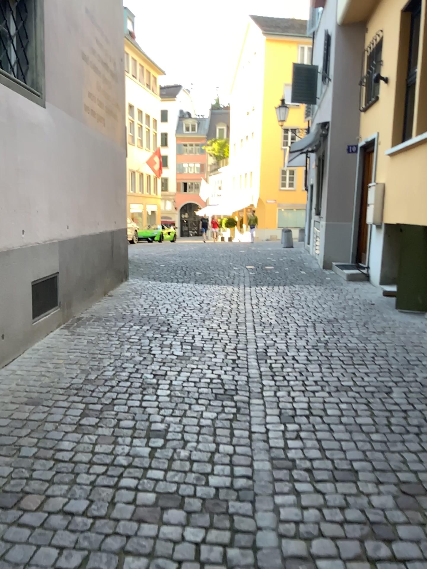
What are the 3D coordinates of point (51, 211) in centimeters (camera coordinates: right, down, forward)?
(-151, -63, 440)

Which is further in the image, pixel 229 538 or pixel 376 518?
pixel 376 518

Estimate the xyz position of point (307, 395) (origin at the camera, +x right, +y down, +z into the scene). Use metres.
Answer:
(0.66, 0.82, 3.32)

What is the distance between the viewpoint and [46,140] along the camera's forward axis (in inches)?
166

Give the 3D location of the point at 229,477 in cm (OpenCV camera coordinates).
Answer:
(8, 97, 229)

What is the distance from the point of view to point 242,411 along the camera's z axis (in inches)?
120

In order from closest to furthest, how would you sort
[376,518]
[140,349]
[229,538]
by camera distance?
[229,538] → [376,518] → [140,349]

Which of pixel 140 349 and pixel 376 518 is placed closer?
pixel 376 518

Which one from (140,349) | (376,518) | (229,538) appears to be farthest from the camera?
(140,349)

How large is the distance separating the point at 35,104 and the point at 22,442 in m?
2.75

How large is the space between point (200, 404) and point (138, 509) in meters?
1.16

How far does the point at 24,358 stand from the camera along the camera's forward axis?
389cm

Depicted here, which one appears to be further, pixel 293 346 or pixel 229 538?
pixel 293 346

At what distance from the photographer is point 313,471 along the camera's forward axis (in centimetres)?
235

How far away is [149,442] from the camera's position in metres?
2.59

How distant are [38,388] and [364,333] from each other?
323cm

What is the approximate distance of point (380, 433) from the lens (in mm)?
2732

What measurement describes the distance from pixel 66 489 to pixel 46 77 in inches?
139

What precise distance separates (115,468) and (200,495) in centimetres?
46

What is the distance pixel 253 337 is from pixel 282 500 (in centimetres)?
270

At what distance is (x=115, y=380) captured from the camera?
3.49 metres

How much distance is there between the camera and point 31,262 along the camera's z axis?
400 centimetres

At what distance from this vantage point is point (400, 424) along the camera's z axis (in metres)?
2.83
